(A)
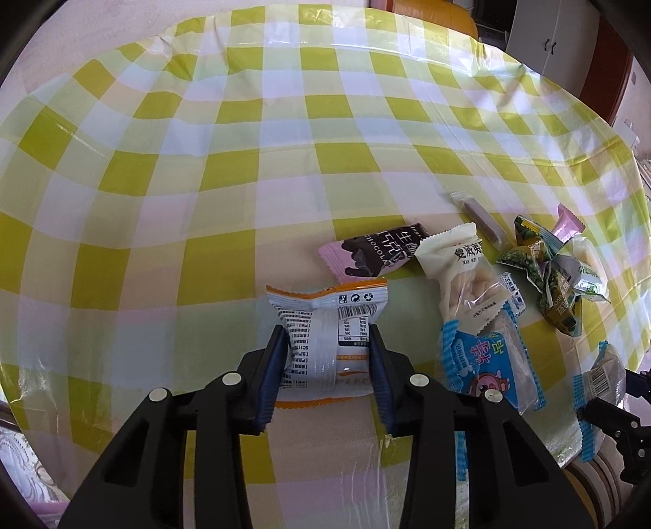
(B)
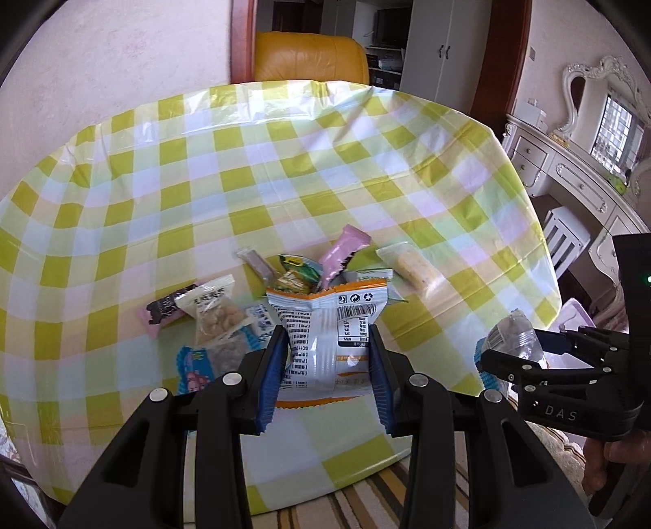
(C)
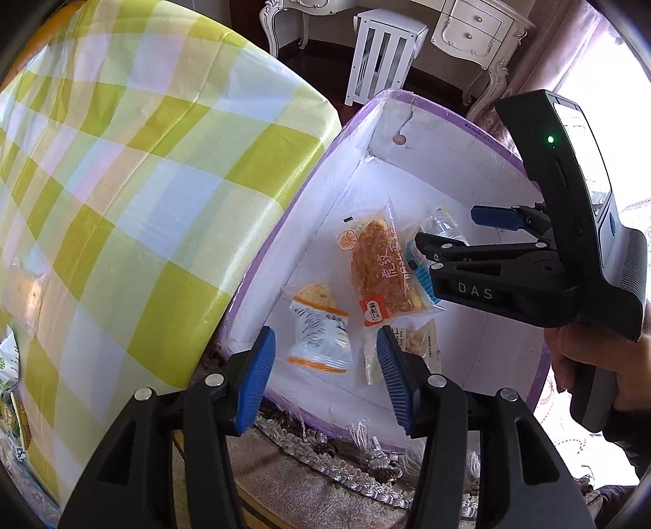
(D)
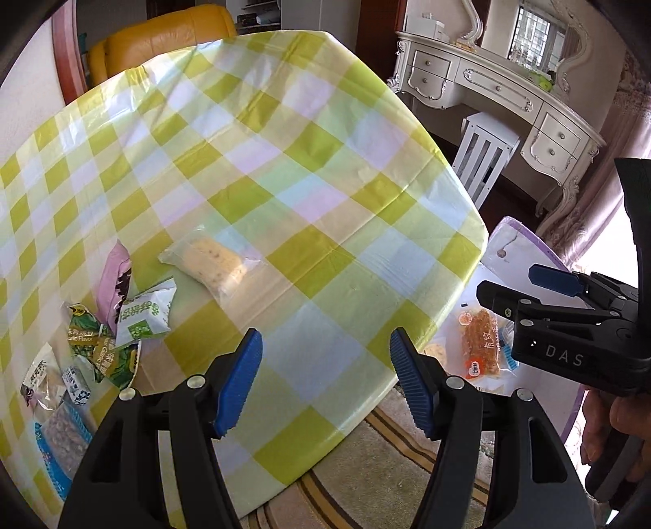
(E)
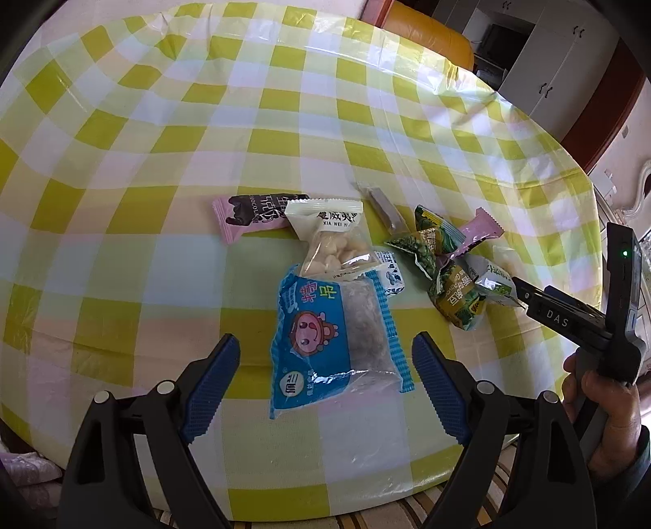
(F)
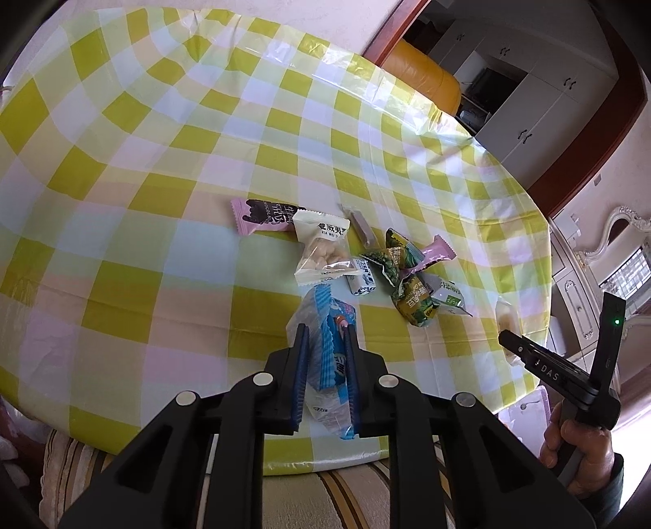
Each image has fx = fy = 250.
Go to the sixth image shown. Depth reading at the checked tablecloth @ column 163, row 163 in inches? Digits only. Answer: 8.4
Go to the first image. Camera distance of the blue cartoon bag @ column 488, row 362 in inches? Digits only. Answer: 3.6
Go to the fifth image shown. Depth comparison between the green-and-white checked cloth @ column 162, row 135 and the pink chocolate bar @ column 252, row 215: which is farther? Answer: green-and-white checked cloth
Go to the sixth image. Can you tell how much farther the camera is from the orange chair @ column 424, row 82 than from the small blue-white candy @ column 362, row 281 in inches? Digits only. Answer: 31.4
